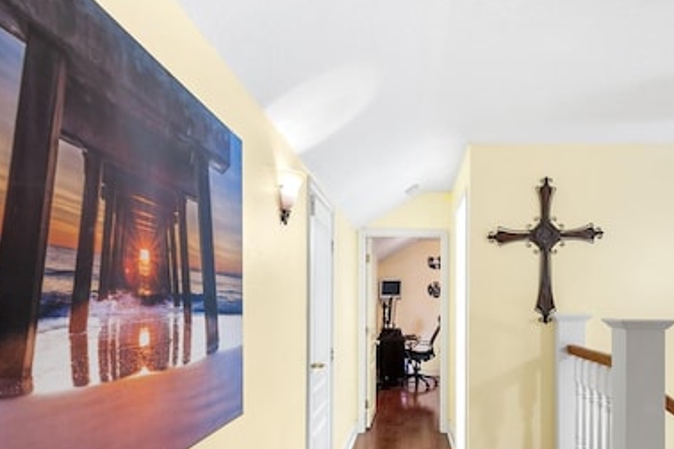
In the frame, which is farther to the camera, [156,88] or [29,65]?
[156,88]

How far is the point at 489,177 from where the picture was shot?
3.74 m

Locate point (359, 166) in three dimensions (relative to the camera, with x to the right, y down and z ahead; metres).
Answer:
(0.15, -0.35, 3.43)

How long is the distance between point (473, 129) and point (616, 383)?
5.84ft

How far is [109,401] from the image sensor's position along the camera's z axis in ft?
3.46

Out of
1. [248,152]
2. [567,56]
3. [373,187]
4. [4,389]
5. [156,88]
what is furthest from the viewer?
[373,187]

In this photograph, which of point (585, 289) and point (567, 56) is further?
point (585, 289)

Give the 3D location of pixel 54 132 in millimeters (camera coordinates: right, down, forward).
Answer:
(-423, -134, 930)

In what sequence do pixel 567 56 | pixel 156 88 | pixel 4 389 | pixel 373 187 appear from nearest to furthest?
pixel 4 389
pixel 156 88
pixel 567 56
pixel 373 187

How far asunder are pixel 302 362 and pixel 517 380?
159 cm

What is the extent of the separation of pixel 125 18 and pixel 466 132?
2642mm

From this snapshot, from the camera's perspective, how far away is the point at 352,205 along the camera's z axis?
438 centimetres

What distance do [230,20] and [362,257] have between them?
396 centimetres

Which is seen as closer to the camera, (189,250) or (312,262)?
(189,250)

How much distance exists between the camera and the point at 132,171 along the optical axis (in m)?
1.18

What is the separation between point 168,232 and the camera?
133cm

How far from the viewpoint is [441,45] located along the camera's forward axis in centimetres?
232

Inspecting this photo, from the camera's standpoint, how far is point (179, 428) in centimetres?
135

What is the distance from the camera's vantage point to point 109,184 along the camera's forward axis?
1083 millimetres

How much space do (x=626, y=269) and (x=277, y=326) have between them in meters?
2.51

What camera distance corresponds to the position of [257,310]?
206cm

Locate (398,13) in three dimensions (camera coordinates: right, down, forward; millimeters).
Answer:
(223, -716, 1954)

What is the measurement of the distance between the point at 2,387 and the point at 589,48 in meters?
2.38
